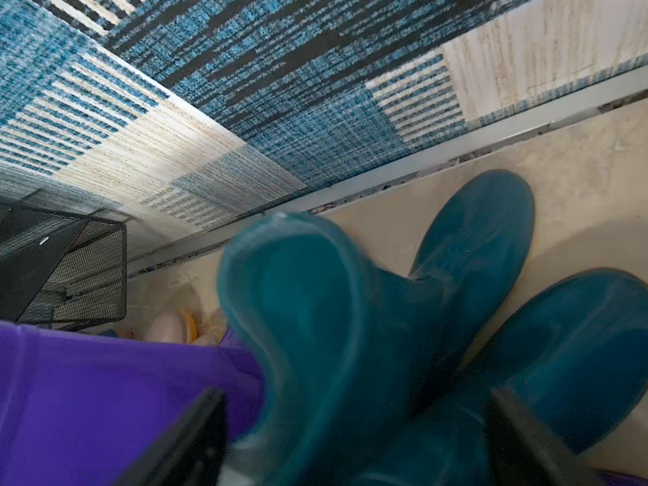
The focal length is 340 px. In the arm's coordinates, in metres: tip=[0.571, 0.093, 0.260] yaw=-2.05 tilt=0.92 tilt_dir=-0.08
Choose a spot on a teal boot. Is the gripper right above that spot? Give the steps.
Teal boot: at (576, 350)
Going straight down, the gripper lands at: (483, 373)
Error right in the image: about 0.068 m
Error up in the image: about 0.017 m
Image right, in the arm's axes = (cos(yaw), sin(yaw)) = (cos(-2.05), sin(-2.05)) = (-0.461, -0.887)
Image up, in the arm's axes = (-sin(yaw), cos(yaw)) = (0.887, -0.461)
Move = error right * image right + error up * image up = 0.068 * (-0.461, -0.887) + 0.017 * (0.887, -0.461) = (-0.016, -0.068) m
New position = tip + move = (0.571, 0.093) + (-0.016, -0.068) = (0.555, 0.025) m
Distance to move = sqrt((-0.016)^2 + (-0.068)^2) = 0.070 m
Lined up (within 0.02 m)? 0.070 >= 0.02, so no
